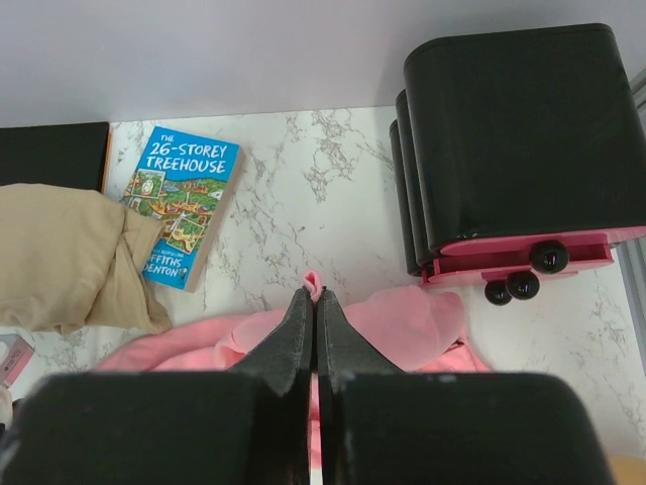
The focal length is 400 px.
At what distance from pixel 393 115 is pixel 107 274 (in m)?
0.42

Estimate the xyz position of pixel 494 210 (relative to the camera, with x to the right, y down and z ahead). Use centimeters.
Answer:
(13.8, -2.6, 31.5)

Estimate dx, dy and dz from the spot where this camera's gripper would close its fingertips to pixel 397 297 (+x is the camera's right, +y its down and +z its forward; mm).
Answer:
(78, 33, 245)

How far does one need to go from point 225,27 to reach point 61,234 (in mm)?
297

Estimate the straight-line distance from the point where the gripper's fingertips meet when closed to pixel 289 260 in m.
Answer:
0.35

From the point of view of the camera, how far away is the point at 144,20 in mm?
388

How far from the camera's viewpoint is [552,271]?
1.081 ft

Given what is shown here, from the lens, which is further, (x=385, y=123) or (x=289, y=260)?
(x=385, y=123)

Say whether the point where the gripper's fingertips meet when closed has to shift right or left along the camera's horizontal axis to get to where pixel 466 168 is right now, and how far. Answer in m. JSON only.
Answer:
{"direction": "right", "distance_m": 0.123}

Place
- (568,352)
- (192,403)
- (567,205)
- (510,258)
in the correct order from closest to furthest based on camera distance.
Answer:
(192,403) → (567,205) → (510,258) → (568,352)

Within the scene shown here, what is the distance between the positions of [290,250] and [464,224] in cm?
24.4

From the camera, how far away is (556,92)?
338mm

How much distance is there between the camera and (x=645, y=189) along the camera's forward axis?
31.4cm

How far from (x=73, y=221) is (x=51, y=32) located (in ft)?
0.65

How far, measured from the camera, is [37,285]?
0.44 meters

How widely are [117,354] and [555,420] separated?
53.5 centimetres

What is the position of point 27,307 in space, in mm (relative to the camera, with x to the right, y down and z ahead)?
(-323, 71, 430)

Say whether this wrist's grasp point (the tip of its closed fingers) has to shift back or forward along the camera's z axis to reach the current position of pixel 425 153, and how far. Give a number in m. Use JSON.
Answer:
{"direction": "forward", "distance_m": 0.203}

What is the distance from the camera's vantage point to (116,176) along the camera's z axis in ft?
1.77

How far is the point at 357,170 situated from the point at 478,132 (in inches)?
8.35

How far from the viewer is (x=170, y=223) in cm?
49.3

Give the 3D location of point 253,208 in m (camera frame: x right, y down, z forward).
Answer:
(-0.088, -0.046, 0.520)

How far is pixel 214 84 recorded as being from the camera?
0.49 metres

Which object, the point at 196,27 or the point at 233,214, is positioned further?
the point at 233,214

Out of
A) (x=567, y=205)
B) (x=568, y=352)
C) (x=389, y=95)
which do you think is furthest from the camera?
(x=389, y=95)

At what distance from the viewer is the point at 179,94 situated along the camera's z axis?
50.4cm

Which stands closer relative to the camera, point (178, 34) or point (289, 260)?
point (178, 34)
